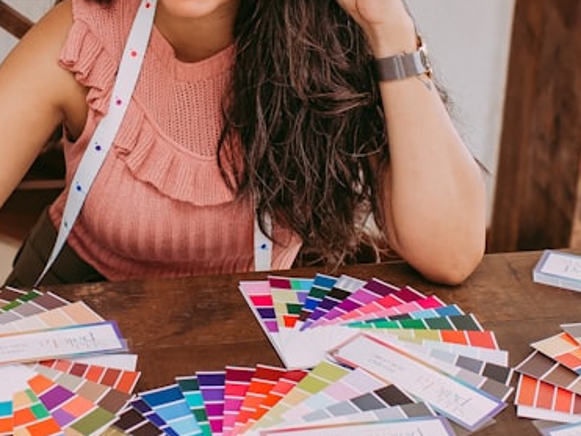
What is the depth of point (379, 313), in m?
1.397
